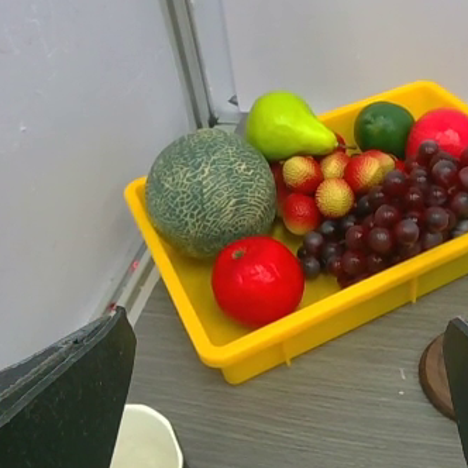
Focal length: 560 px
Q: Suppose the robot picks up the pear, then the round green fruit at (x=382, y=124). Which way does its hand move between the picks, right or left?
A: right
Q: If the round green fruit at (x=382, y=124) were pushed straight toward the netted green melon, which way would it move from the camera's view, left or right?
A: left
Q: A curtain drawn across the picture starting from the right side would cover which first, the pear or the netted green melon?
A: the pear
